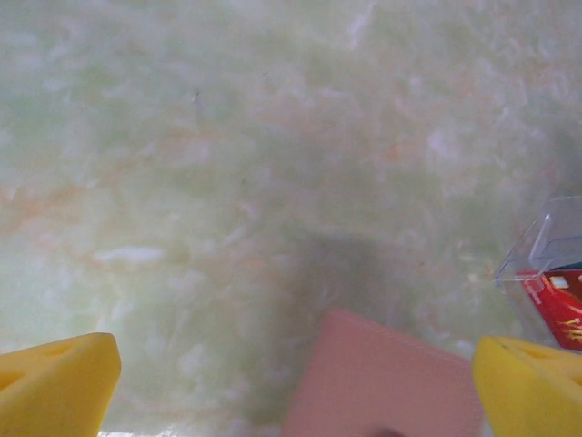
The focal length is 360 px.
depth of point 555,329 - 291 millimetres.
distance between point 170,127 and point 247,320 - 112 millimetres.
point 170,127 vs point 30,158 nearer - Point 30,158.
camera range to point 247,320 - 198 millimetres.
